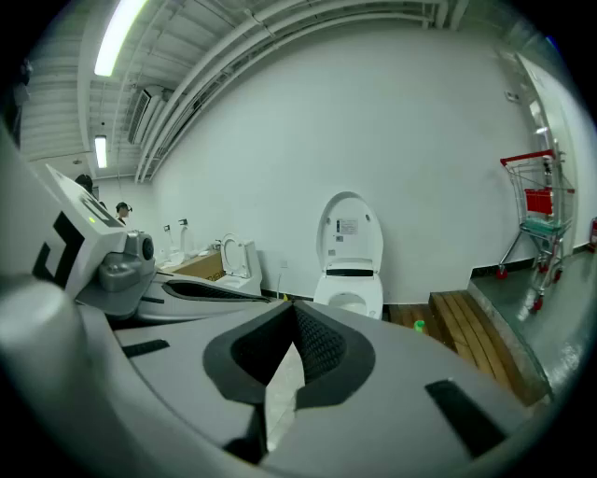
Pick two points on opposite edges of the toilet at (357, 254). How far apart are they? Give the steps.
Actual span ≈ 43.7 cm
Edges: (318, 253), (381, 256)
Span in pixels = √((381 - 318)² + (256 - 253)²) = 63 px
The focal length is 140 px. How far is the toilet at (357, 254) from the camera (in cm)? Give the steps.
Distance = focal length · actual span / span in pixels = 140 · 43.7 / 63 = 97.1 cm
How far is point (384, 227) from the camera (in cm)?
90.5
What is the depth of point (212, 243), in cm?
178.2
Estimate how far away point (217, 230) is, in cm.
166.8
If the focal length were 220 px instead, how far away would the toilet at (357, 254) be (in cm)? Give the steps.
Distance = focal length · actual span / span in pixels = 220 · 43.7 / 63 = 152.6 cm
